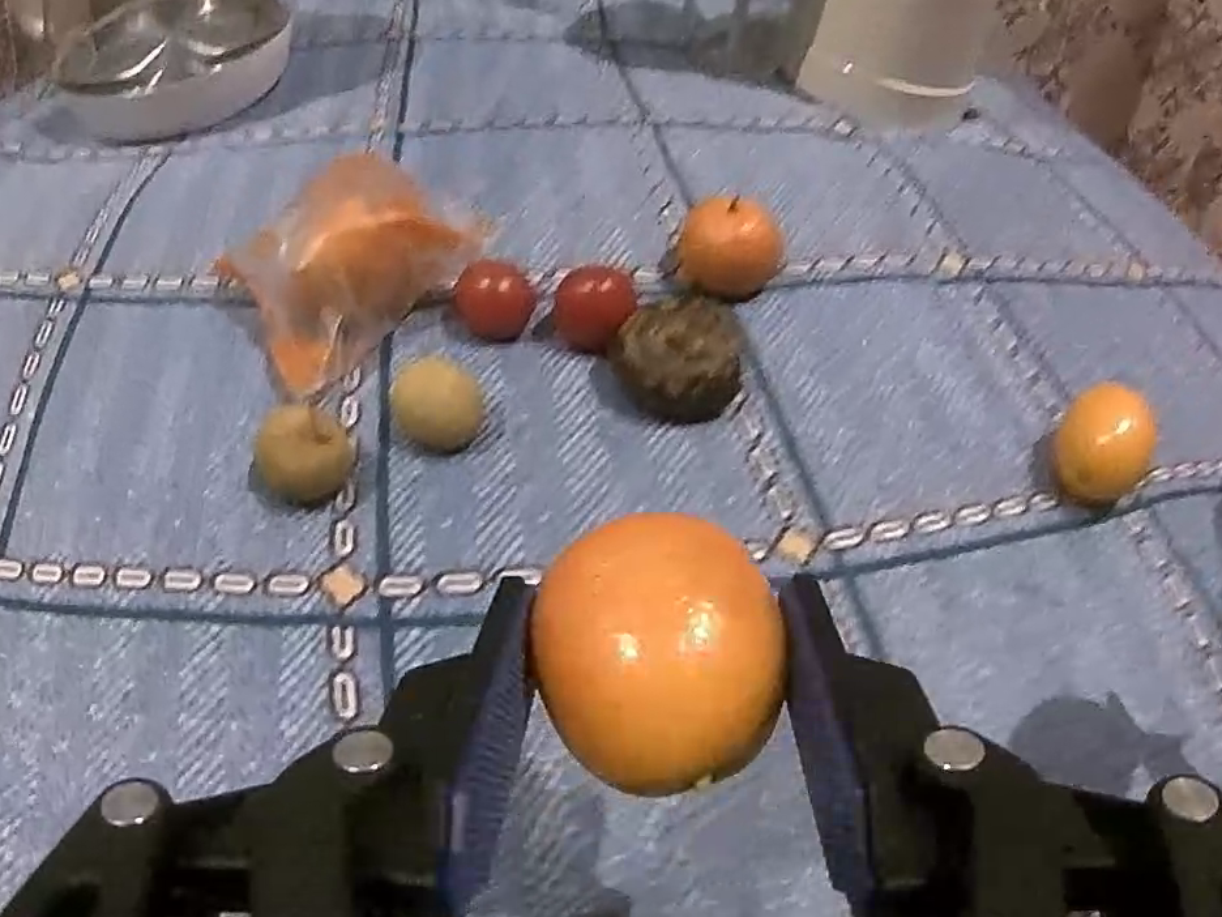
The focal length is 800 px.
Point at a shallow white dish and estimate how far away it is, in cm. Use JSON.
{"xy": [178, 54], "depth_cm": 37.0}
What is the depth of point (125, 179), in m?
0.32
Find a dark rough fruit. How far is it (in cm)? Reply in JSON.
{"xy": [680, 357], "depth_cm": 25.5}
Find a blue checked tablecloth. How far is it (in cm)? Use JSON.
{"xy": [15, 772], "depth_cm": 13.8}
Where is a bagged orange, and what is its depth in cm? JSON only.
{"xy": [354, 256], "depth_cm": 24.9}
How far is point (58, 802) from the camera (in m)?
0.14
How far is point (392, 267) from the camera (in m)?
0.26
